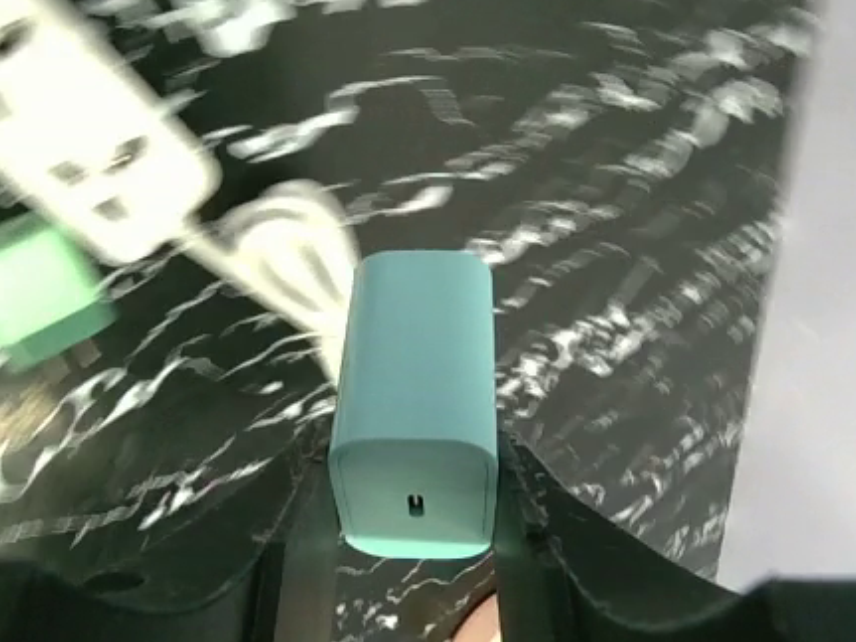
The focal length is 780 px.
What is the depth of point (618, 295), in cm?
54.0
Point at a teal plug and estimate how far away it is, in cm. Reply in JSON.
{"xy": [414, 468], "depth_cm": 12.4}
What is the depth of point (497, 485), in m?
0.110
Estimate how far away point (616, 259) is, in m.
0.521
